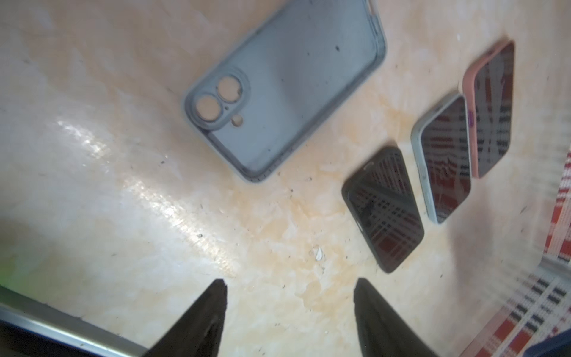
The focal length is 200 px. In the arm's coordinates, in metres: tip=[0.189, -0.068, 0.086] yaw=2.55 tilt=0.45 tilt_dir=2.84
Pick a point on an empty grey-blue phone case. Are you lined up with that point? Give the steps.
Empty grey-blue phone case: at (284, 89)
Going straight down, the gripper lands at: (246, 212)
Offset right in the picture: about 0.033 m
Offset up in the picture: about 0.086 m
Picture right, in the arm's axes = (cos(yaw), sin(yaw)) = (cos(2.55), sin(2.55)) = (-0.830, 0.558)
Picture up, in the arm's axes = (-sin(yaw), cos(yaw)) = (-0.558, -0.830)
Move = offset right * picture right + offset up * picture up = 0.033 * (-0.830, 0.558) + 0.086 * (-0.558, -0.830) = (-0.075, -0.053) m
Goal = tip + move = (0.189, -0.068) + (-0.075, -0.053) = (0.114, -0.121) m
Distance to move = sqrt((-0.075)^2 + (-0.053)^2) = 0.092 m
Lined up (within 0.02 m)? 0.092 >= 0.02, so no
